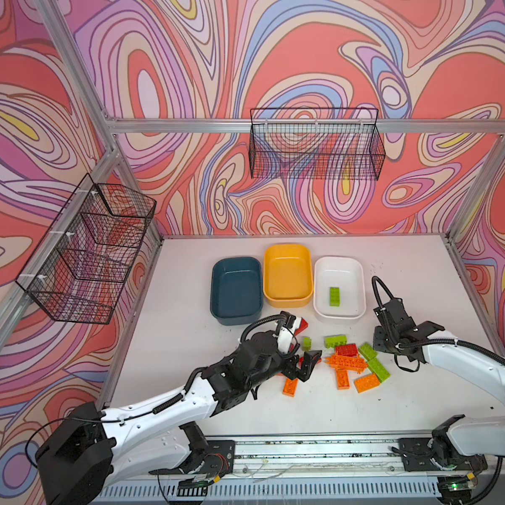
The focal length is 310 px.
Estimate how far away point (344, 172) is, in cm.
108.9
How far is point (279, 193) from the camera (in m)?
1.151
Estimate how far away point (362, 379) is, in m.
0.861
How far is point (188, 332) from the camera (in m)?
0.971
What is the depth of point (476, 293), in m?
1.127
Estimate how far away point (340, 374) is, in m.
0.864
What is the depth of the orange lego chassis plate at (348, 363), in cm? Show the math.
Opposite edges: (328, 363), (368, 363)
Real span ≈ 11.4 cm
Apparent span = 368 − 328 = 40 px
Distance = focal length × real span / apparent span = 310 × 11.4 / 40 = 88.3 cm
